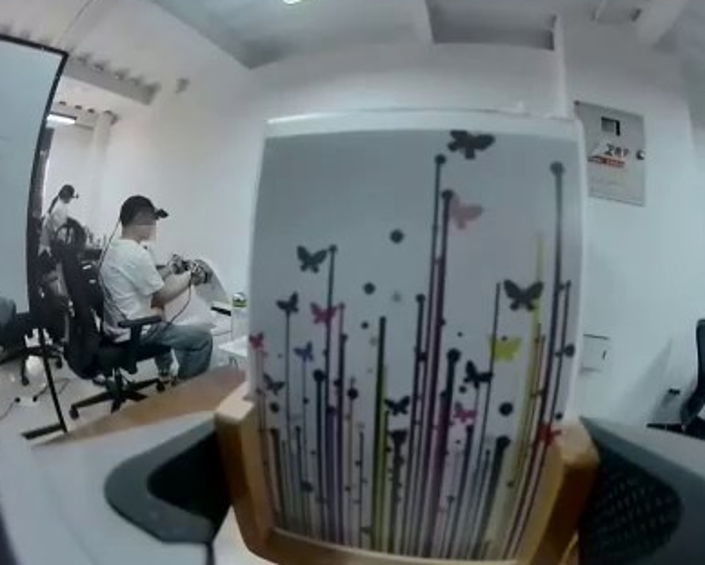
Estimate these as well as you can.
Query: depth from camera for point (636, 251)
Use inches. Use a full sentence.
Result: Along the camera's viewing axis, point (636, 251) is 43.1 in out.
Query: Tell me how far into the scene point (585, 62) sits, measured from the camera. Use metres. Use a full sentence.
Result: The depth of point (585, 62) is 1.091 m.
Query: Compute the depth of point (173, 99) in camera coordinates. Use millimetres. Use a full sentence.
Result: In camera coordinates, point (173, 99) has a depth of 2765 mm.
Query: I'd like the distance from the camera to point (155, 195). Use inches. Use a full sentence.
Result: In this image, the depth of point (155, 195) is roughly 113.6 in.
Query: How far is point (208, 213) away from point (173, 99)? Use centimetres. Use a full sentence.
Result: The straight-line distance between point (208, 213) and point (173, 99) is 175.0 cm.
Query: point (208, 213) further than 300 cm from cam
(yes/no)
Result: No
